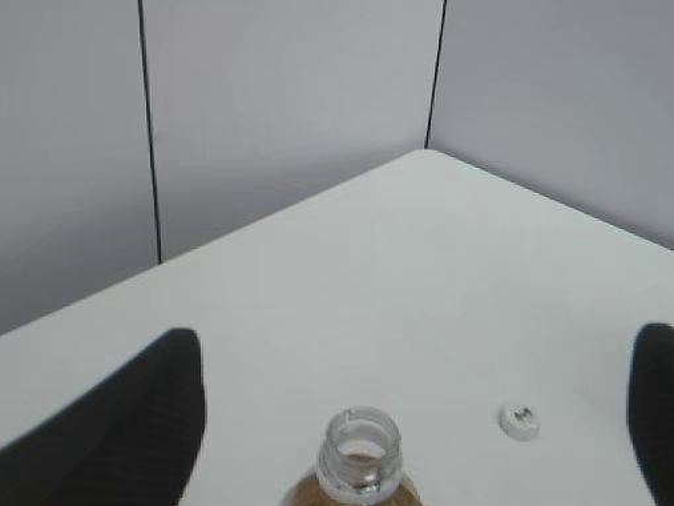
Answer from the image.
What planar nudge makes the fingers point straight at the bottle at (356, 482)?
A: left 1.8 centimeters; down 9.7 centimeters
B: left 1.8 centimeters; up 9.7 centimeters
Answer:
A: left 1.8 centimeters; down 9.7 centimeters
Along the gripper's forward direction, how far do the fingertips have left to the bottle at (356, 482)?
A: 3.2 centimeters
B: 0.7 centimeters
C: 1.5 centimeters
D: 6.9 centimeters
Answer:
D: 6.9 centimeters
